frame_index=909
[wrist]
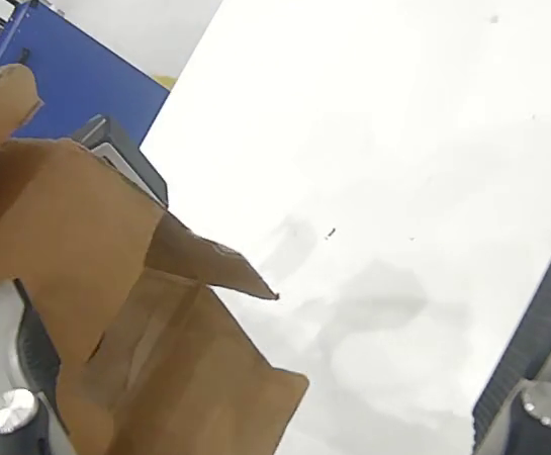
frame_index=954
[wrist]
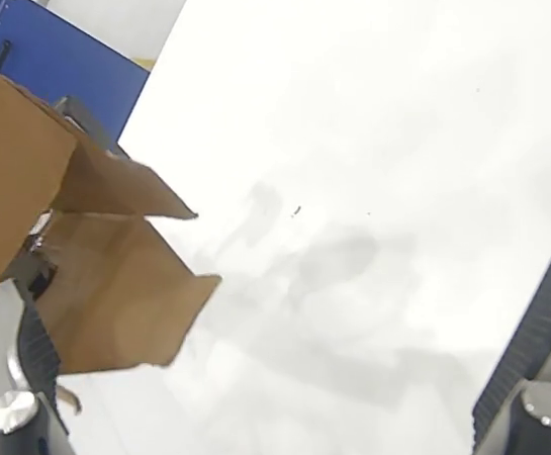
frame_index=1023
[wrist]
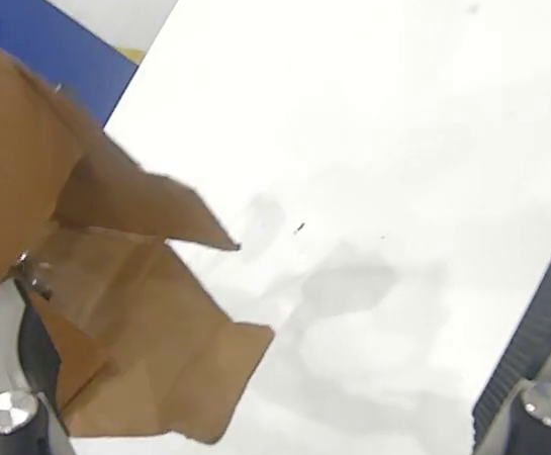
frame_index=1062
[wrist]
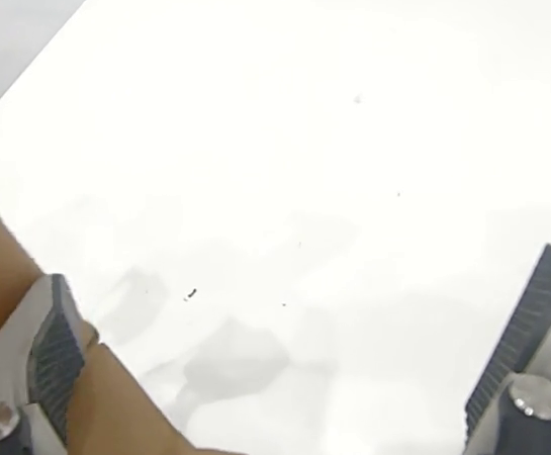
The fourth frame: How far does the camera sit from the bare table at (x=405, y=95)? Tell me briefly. I'd say 39.4 centimetres.
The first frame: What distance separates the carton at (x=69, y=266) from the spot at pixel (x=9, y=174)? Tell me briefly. Looks like 3.1 centimetres.
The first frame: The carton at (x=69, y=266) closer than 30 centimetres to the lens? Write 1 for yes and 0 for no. 1
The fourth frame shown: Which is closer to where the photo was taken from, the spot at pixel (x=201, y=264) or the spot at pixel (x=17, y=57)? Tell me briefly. The spot at pixel (x=201, y=264) is closest.
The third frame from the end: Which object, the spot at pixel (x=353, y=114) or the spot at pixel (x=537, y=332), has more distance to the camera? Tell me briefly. The spot at pixel (x=353, y=114) is more distant.
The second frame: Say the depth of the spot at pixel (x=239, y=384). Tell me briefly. Roughly 39.0 centimetres.
